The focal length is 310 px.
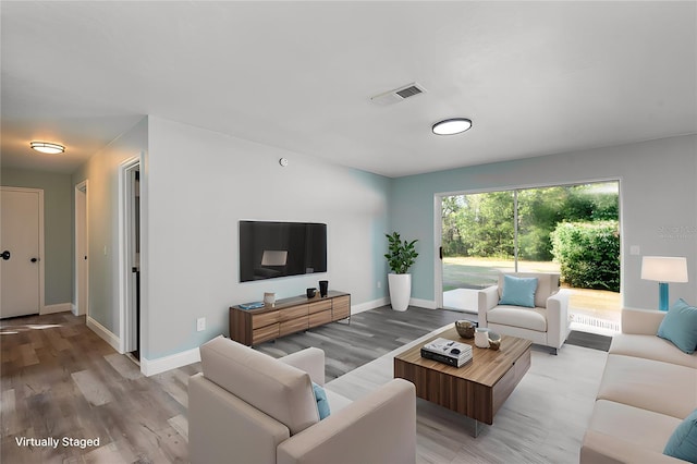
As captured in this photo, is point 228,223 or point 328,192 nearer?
point 228,223

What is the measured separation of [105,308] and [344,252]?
11.0ft

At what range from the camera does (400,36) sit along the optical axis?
184 centimetres

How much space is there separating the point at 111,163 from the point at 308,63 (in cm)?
314

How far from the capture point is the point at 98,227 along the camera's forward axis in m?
4.17

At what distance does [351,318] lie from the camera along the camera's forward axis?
196 inches

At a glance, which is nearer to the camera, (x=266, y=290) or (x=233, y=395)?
(x=233, y=395)

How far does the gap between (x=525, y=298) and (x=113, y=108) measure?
491 cm

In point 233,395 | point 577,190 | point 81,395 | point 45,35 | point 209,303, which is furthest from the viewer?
point 577,190

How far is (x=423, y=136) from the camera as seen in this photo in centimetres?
370

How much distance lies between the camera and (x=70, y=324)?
4.73 m

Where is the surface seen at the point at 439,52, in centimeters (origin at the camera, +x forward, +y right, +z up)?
(201, 58, 115)

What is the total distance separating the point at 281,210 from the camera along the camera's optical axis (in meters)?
4.26

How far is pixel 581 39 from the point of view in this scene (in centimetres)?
188

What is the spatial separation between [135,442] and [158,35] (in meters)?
2.53

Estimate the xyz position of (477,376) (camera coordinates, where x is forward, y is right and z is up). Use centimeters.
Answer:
(211, 87, -98)

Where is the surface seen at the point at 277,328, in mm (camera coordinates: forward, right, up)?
(3680, -841, -1136)

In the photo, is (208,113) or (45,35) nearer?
(45,35)

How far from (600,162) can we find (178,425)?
215 inches

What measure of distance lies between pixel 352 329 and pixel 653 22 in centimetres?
404

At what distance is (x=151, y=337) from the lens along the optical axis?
2988mm

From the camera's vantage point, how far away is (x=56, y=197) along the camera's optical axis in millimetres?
5512

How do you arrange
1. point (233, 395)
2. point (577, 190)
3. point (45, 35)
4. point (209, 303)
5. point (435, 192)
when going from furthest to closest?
point (435, 192), point (577, 190), point (209, 303), point (45, 35), point (233, 395)
